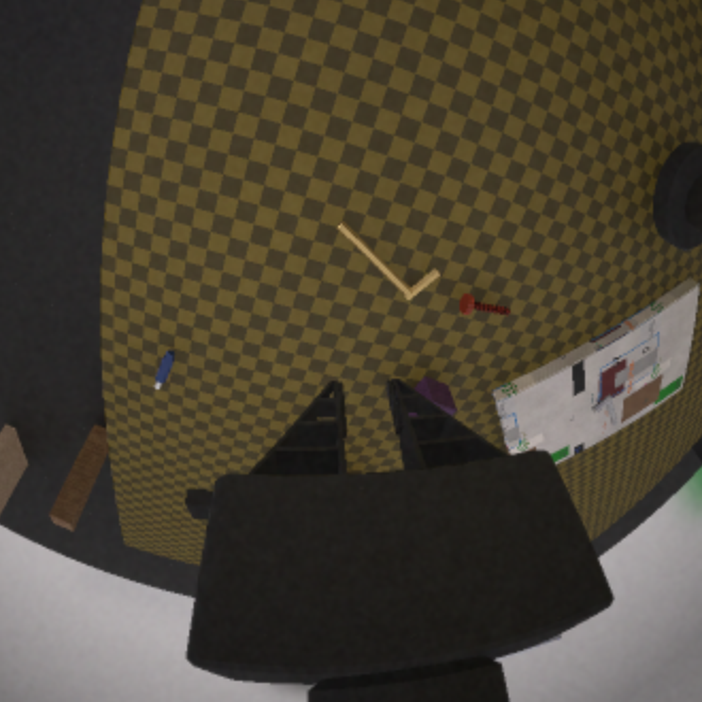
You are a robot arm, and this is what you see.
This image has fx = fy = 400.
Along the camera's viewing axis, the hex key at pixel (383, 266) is 248mm out.
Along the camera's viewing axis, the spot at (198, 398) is 319mm out.
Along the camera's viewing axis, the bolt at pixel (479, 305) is 269mm out.
